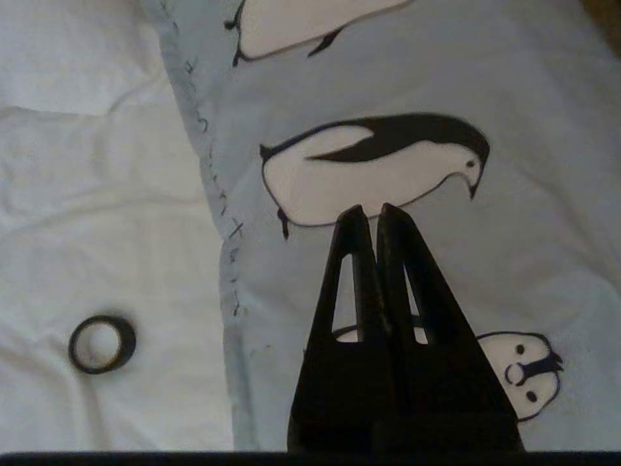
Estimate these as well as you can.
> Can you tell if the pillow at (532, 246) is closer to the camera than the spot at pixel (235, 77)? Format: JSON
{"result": true}
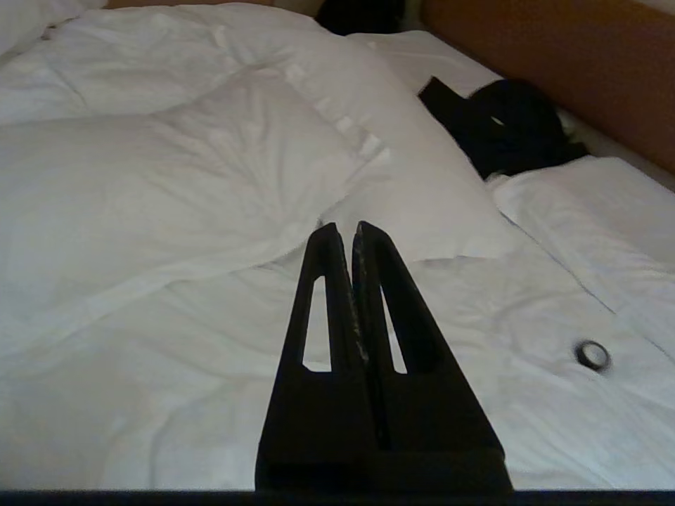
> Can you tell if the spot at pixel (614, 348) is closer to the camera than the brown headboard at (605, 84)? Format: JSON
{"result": true}
